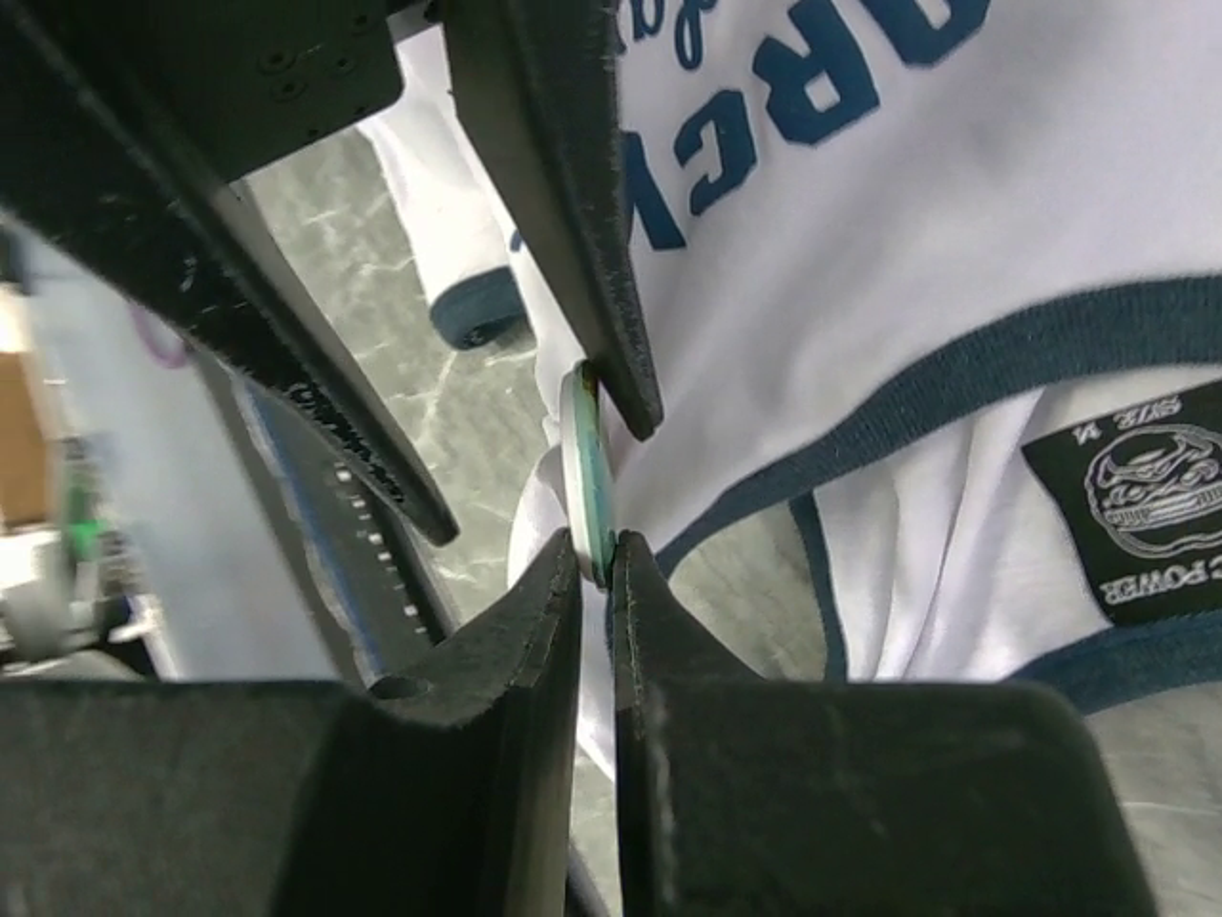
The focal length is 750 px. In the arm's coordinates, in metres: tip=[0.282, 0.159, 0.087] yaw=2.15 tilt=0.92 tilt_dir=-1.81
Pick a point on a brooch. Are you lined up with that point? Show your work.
Brooch: pixel (589, 480)
Going straight down, the gripper lands at: (676, 517)
Gap right in the picture: about 0.013 m, after correcting for the viewing angle (in raw pixels, the point is left of the landing spot)
Gap up in the picture: about 0.019 m
Picture right, in the arm's axes = (cos(yaw), sin(yaw)) = (cos(2.15), sin(2.15)) = (-0.547, 0.837)
Picture up, in the arm's axes = (-sin(yaw), cos(yaw)) = (-0.837, -0.547)
Move = gap right * picture right + gap up * picture up = 0.013 * (-0.547, 0.837) + 0.019 * (-0.837, -0.547) = (-0.023, 0.000) m
Goal = tip + move = (0.282, 0.159) + (-0.023, 0.000) = (0.259, 0.159) m
Distance to move = sqrt((-0.023)^2 + 0.000^2) = 0.023 m
Lined up (within 0.02 m)? 0.023 >= 0.02, so no
